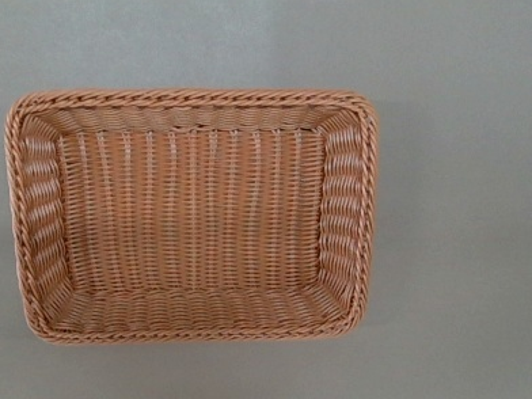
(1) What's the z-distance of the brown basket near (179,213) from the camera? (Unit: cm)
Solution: roughly 55.3 centimetres
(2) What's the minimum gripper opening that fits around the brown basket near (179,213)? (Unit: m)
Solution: roughly 0.238 metres
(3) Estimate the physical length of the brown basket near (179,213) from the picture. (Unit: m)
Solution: roughly 0.340 metres
